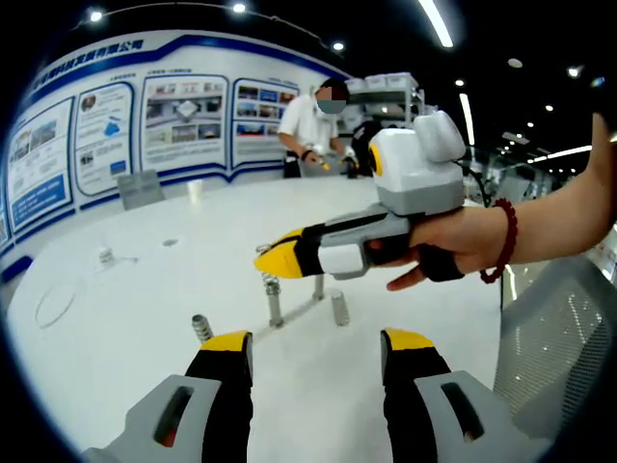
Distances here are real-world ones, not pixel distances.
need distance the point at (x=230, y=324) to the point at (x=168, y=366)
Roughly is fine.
Just about 0.10 m.

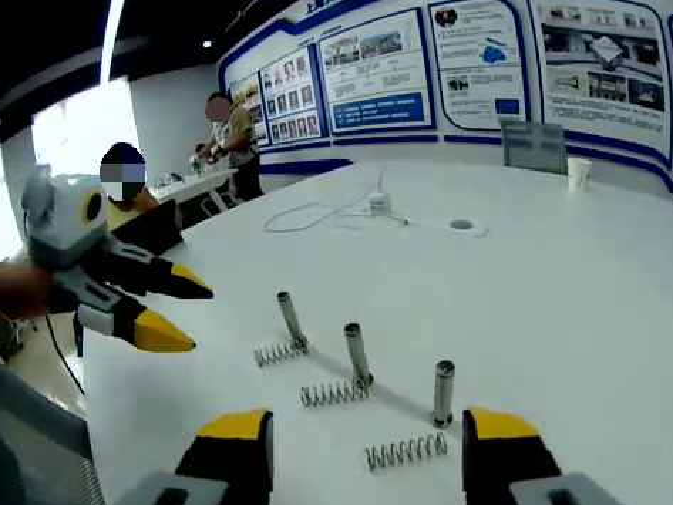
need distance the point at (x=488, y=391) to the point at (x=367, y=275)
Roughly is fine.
Just about 0.22 m.

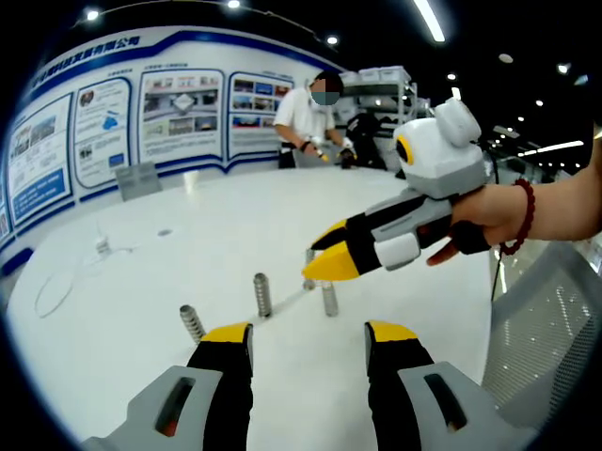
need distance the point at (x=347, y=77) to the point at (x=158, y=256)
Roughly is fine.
Just about 2.85 m.

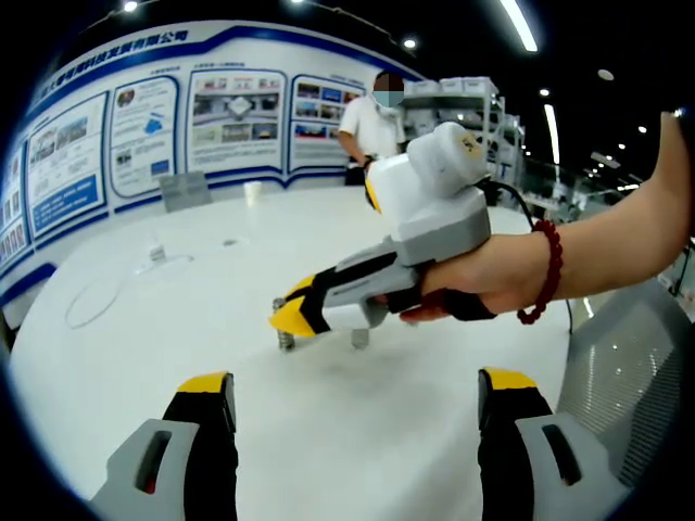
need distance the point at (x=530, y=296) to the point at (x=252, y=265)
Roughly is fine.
Just about 0.39 m.

